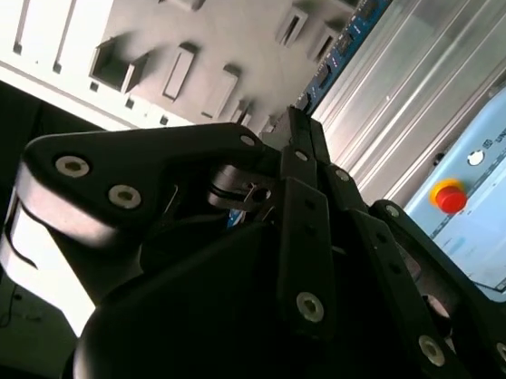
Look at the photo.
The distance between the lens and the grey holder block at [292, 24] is 32.4 centimeters.
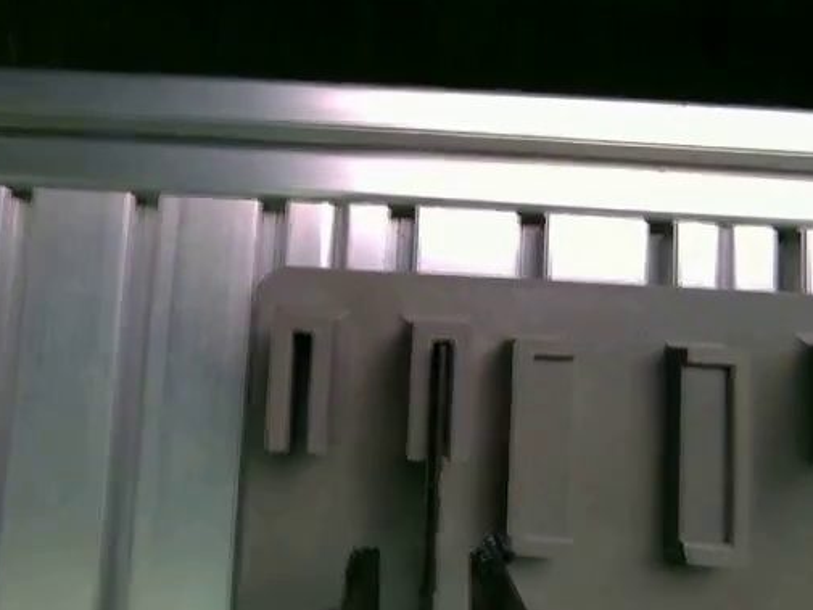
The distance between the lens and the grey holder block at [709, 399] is 17.5 centimeters.
